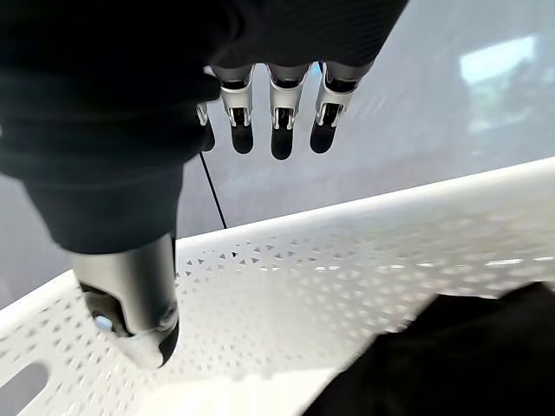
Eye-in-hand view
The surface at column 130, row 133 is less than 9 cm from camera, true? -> yes
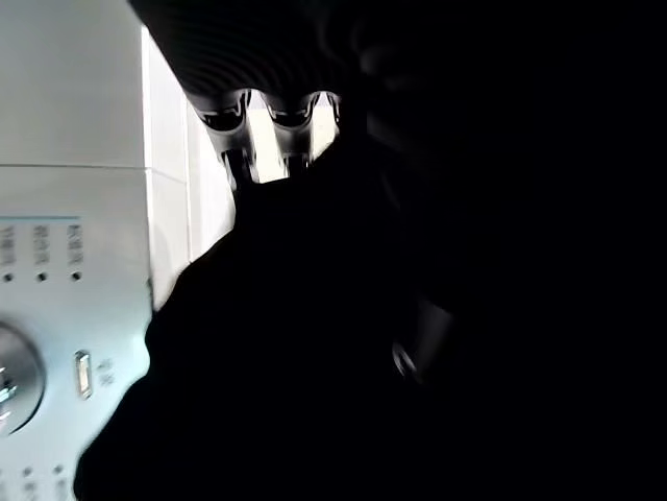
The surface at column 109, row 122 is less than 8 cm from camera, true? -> no
